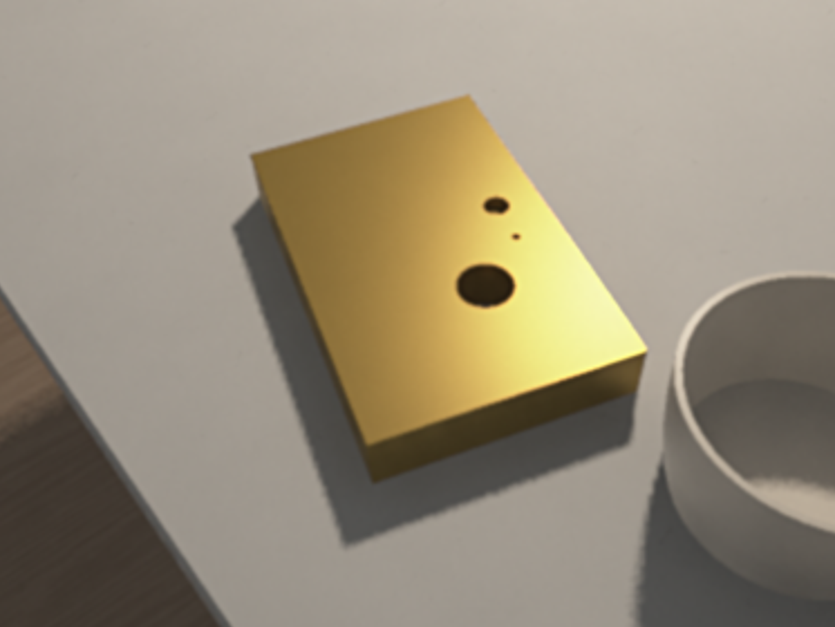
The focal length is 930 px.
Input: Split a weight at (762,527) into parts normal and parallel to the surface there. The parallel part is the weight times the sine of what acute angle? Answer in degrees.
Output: 89°
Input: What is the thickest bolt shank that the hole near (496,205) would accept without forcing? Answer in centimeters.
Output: 1.2 cm
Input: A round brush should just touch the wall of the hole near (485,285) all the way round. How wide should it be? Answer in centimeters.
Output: 2.5 cm
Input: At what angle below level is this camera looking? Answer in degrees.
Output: 50°
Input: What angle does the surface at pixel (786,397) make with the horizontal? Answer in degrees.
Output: 0°
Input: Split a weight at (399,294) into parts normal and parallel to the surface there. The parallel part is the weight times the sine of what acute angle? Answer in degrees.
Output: 0°
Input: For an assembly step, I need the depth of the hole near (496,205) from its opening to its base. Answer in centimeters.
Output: 0.6 cm
